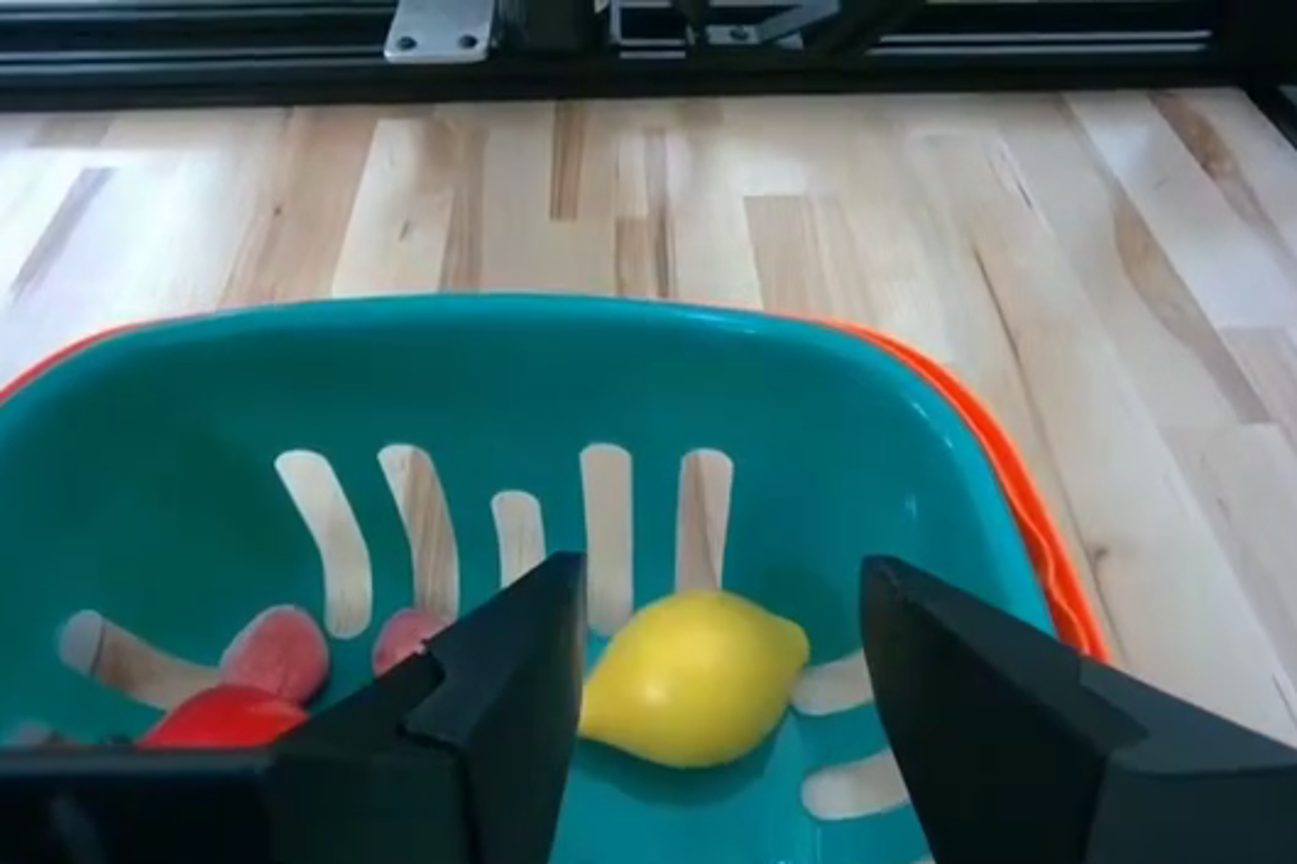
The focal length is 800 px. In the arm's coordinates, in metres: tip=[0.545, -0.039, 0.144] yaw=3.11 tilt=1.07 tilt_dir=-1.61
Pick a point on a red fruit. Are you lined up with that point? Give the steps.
Red fruit: pixel (231, 718)
Going straight down, the gripper lands at: (690, 841)
Error right in the image ≈ -0.103 m
Error up in the image ≈ 0.013 m
Image right, in the arm's axes = (cos(yaw), sin(yaw)) = (cos(3.11), sin(3.11)) = (-1.000, 0.032)
Image up, in the arm's axes = (-sin(yaw), cos(yaw)) = (-0.032, -1.000)
Move = error right × image right + error up × image up = -0.103 × (-1.000, 0.032) + 0.013 × (-0.032, -1.000) = (0.103, -0.016) m
Goal = tip + move = (0.545, -0.039) + (0.103, -0.016) = (0.648, -0.055) m
Length of the move = √(0.103² + (-0.016)²) = 0.104 m
Lined up (within 0.02 m)? 0.104 ≥ 0.02, so no
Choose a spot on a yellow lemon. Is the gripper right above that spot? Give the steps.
Yellow lemon: pixel (691, 679)
Going straight down, the gripper lands at: (690, 841)
Error right in the image ≈ -0.001 m
Error up in the image ≈ 0.025 m
Image right, in the arm's axes = (cos(yaw), sin(yaw)) = (cos(3.11), sin(3.11)) = (-1.000, 0.032)
Image up, in the arm's axes = (-sin(yaw), cos(yaw)) = (-0.032, -1.000)
Move = error right × image right + error up × image up = -0.001 × (-1.000, 0.032) + 0.025 × (-0.032, -1.000) = (0.000, -0.025) m
Goal = tip + move = (0.545, -0.039) + (0.000, -0.025) = (0.545, -0.064) m
Length of the move = √(0.000² + (-0.025)²) = 0.025 m
Lined up (within 0.02 m)? 0.025 ≥ 0.02, so no
